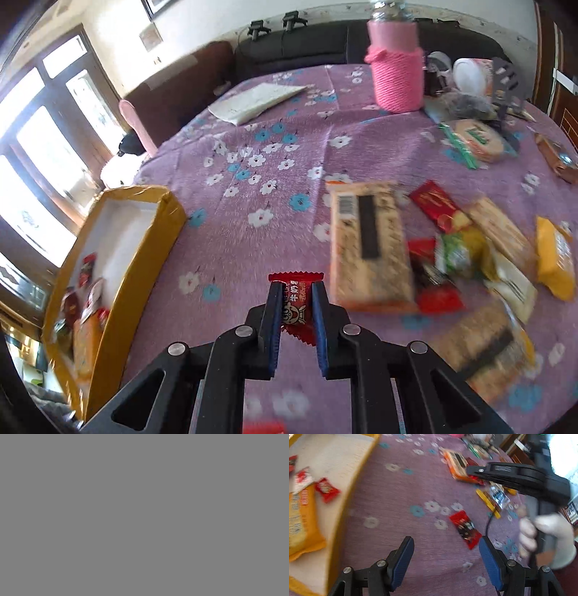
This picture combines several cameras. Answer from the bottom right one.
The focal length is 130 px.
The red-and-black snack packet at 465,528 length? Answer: 66 millimeters
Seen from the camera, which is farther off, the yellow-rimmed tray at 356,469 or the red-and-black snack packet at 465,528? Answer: The red-and-black snack packet
